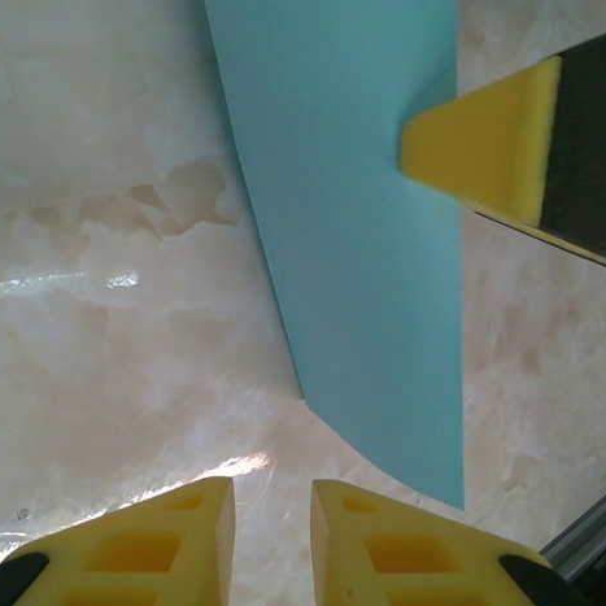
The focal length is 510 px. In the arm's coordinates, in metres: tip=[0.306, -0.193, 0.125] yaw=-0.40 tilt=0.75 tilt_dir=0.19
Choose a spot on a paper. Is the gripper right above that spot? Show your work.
Paper: pixel (391, 243)
Going straight down, the gripper lands at: (81, 395)
Error right in the picture ≈ 0.052 m
Error up in the picture ≈ 0.051 m
Picture right, in the arm's axes = (cos(yaw), sin(yaw)) = (cos(-0.40), sin(-0.40)) = (0.921, -0.389)
Picture up, in the arm's axes = (-sin(yaw), cos(yaw)) = (0.389, 0.921)
Move = error right * picture right + error up * picture up = 0.052 * (0.921, -0.389) + 0.051 * (0.389, 0.921) = (0.068, 0.027) m
New position = tip + move = (0.306, -0.193) + (0.068, 0.027) = (0.374, -0.166) m
Distance to move = sqrt(0.068^2 + 0.027^2) = 0.073 m
Lined up (within 0.02 m)? 0.073 >= 0.02, so no
